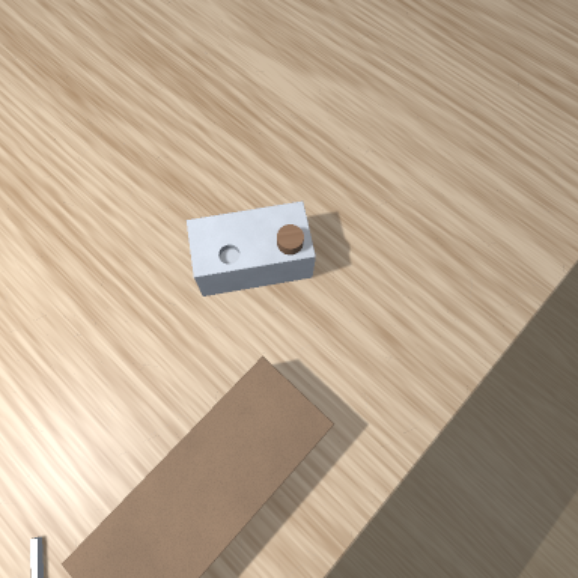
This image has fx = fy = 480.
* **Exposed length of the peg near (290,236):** 0.013m
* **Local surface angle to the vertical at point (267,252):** 90°
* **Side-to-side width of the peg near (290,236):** 0.023m
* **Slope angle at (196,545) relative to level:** 0°
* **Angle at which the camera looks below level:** 70°
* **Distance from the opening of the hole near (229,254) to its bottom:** 0.009m
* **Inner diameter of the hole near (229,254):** 0.018m
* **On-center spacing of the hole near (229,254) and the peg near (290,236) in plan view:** 0.053m
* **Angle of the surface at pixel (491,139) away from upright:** 90°
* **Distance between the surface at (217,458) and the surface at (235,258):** 0.165m
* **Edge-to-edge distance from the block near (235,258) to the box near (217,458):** 0.075m
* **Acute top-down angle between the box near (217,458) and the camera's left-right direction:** 47°
